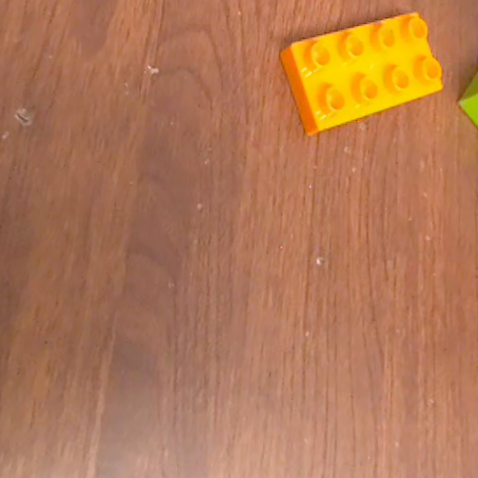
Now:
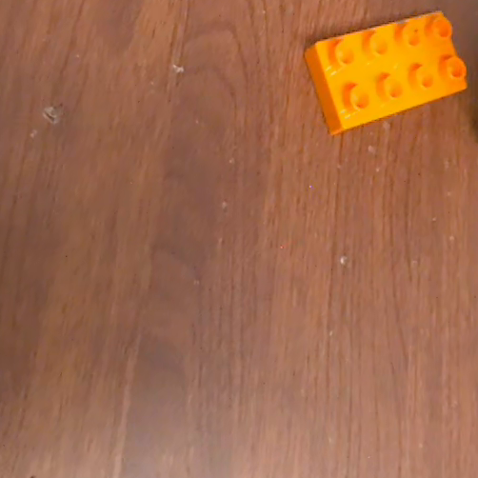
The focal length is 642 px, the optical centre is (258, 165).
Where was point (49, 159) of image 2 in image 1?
[22, 161]
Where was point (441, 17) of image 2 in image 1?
[417, 18]
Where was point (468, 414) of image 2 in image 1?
[444, 413]
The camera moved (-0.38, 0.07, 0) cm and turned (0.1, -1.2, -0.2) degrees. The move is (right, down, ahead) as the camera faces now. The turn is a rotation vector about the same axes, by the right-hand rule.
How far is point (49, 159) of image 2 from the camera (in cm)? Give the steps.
Match in image 1: (22, 161)
Lens distortion: small
Without the rotation = (22, 161) rotated by (-0.1, 1.2, 0.2) degrees = (37, 161)
Parallax in x = 37 - 49 = -12 px
Pixels from centre = 37 - 258 = -221 px
Depth = (focal length * move right - pixels from centre * move ahead) / parallax = (642 * (-0.38) - (-221) * 0) / (-12) = (-243.96 - 0) / (-12) = -243.96 / (-12) = 20.3 cm
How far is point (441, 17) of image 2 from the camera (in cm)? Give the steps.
Match in image 1: (417, 18)
Lens distortion: small, but non-square pixels can throw off triangulation
Depth ≈ 26.2 cm
